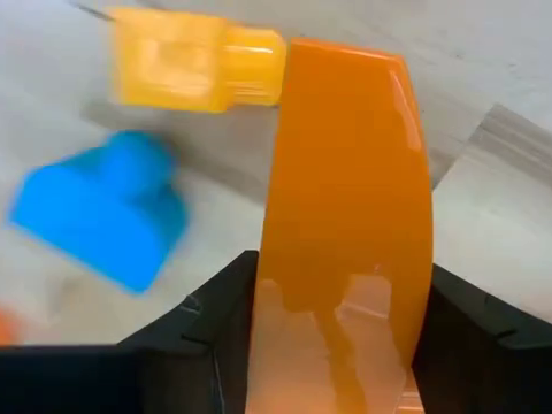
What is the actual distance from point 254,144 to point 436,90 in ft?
0.264

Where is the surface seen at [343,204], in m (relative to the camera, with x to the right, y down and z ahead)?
(0.013, -0.001, 0.072)

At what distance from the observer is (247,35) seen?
0.423 feet

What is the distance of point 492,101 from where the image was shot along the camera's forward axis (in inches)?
5.80

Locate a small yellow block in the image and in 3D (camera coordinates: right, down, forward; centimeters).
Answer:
(191, 58), at (-2.9, -5.1, 12.9)

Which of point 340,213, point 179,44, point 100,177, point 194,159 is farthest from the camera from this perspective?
point 194,159

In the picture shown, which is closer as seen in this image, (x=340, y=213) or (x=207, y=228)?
(x=340, y=213)

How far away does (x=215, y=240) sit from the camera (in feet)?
0.635

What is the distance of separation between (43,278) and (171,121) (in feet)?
0.416

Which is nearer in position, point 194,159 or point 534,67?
point 534,67

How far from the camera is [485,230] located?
0.169 metres

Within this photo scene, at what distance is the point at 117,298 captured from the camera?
0.218m

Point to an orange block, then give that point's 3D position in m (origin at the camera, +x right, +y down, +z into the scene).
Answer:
(347, 173), at (0.014, -0.006, 0.071)

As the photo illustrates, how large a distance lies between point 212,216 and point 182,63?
79mm

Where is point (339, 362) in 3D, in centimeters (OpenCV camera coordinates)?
(1.4, 3.4, 8.2)

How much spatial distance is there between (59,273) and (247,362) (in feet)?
0.577

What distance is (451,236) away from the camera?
17.2cm

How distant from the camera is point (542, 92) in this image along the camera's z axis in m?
0.143

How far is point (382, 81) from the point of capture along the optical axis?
0.068 meters

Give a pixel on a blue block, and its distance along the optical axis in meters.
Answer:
[105,219], 0.161 meters
